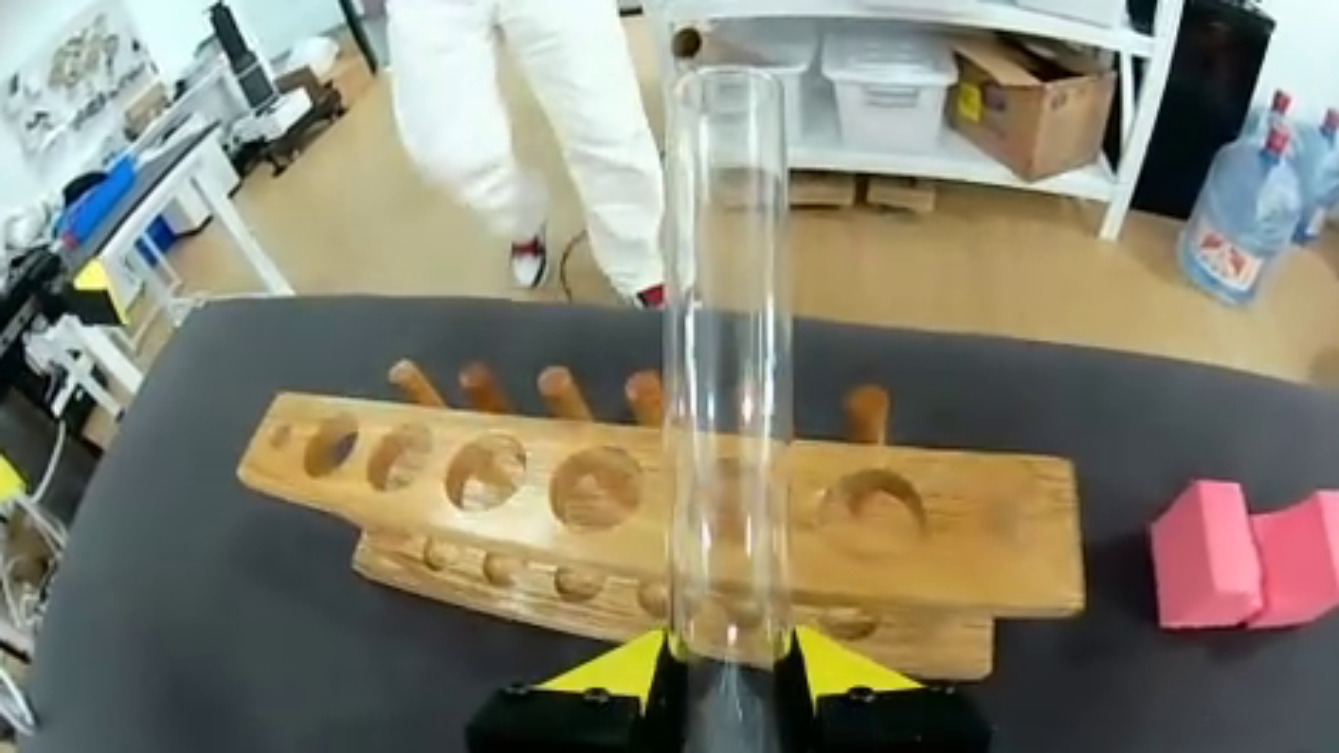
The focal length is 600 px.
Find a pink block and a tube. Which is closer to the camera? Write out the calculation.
Pink block: at (1203, 558), depth ≈ 15.1 cm
Tube: at (723, 169), depth ≈ 10.2 cm
Depths: 10.2 < 15.1
Answer: tube
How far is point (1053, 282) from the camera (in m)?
1.28
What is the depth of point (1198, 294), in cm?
122.0
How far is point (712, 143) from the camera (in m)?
0.10
